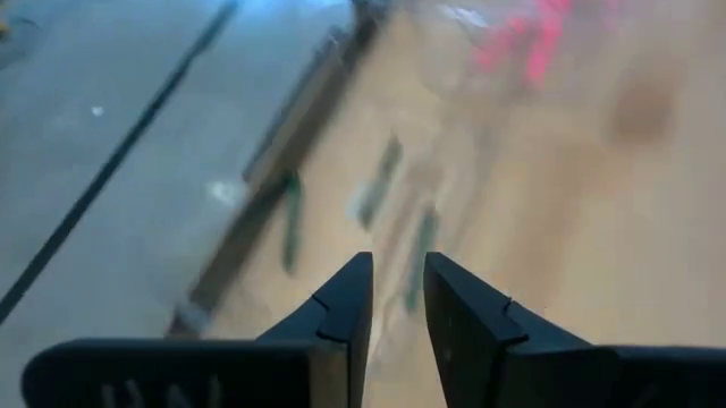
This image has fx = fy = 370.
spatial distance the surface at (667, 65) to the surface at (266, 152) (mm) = 380
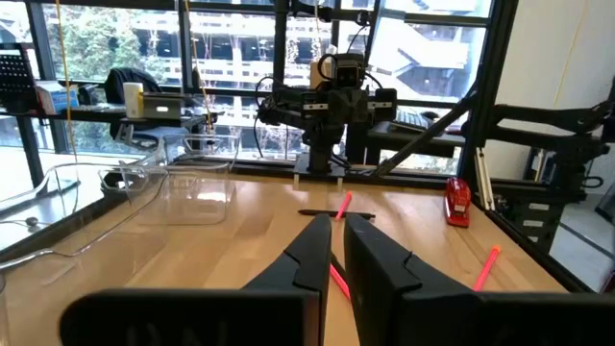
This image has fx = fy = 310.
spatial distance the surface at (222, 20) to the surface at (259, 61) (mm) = 495
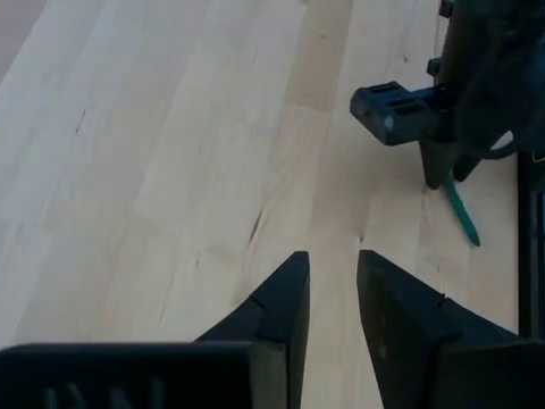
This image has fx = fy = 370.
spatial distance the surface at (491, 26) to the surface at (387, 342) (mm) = 216
